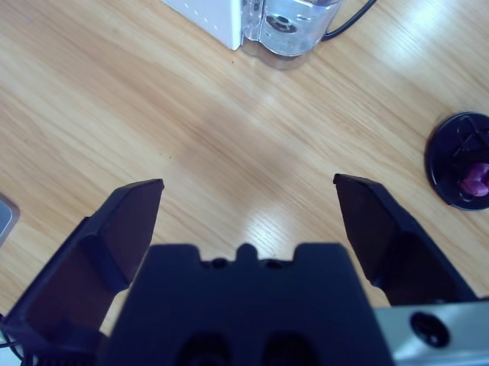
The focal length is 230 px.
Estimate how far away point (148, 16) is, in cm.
23.8
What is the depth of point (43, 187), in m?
0.234
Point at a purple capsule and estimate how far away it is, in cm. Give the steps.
Pixel: (474, 179)
Edges: (474, 163), (474, 196)
Size in pixels = 196 - 163 = 33 px
True size ≈ 3.2 cm
Depth = focal length · true size / size in pixels = 230 · 3.2 / 33 = 22.3 cm
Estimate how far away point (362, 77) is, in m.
0.248
